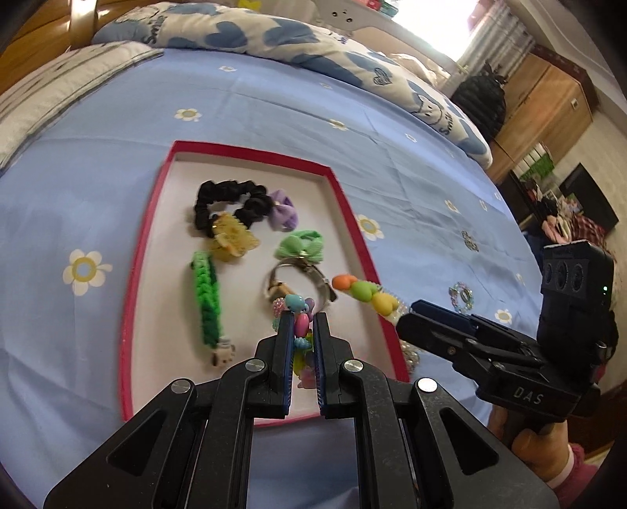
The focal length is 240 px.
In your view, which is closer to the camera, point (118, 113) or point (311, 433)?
point (311, 433)

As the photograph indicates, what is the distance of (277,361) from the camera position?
82 mm

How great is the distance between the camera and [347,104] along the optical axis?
59.1 cm

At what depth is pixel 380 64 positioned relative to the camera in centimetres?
72.4

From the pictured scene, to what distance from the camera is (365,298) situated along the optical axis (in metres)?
0.156

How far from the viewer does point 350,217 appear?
0.273 metres

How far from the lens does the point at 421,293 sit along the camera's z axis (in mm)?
283

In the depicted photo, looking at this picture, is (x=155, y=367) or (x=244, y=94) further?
(x=244, y=94)

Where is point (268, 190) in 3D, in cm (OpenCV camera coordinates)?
(-4.1, -8.1, 27.9)

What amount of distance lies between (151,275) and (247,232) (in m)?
0.089

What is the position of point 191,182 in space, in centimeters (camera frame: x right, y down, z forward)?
(-12.3, -8.3, 24.0)

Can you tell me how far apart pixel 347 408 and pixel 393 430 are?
0.020 meters

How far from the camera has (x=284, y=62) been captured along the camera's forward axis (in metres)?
0.647

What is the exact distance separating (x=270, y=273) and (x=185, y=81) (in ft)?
1.609

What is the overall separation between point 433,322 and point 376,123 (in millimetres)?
630

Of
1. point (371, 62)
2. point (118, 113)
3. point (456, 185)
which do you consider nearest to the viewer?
point (118, 113)

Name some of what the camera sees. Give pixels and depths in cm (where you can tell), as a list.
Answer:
- red tray [345,204]: 28.4 cm
- colourful bead bracelet [300,313]

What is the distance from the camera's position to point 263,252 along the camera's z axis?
0.226 meters
